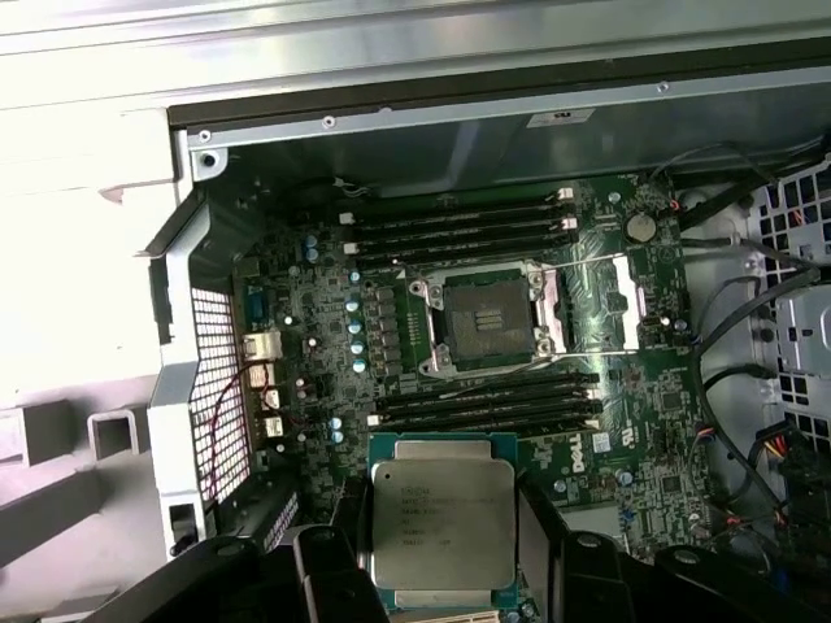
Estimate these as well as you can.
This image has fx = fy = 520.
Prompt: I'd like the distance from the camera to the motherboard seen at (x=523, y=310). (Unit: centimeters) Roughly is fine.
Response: 35 cm

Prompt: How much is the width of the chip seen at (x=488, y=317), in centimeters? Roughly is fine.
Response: 6 cm

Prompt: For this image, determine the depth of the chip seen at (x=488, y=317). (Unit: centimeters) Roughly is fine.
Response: 35 cm

